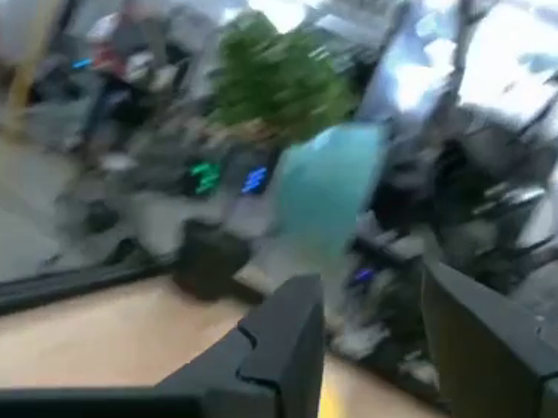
Operator: Can you estimate how far the surface at (364, 9) is from the surface at (45, 194), in m? Round it.
Robot: 3.1 metres
Operator: Please tell me the depth of the surface at (527, 67) as seen from the camera. Use m. Round it.
Robot: 3.8 metres
Operator: What's the distance to the surface at (499, 65) from the camera position, in m? Round it.
Robot: 3.9 metres
Operator: Which one is farther, camera-wise: the surface at (196, 150) or the surface at (218, 360)?
Robot: the surface at (196, 150)
Operator: What's the camera's distance to the surface at (45, 194), in m? Round it.
Robot: 3.5 metres
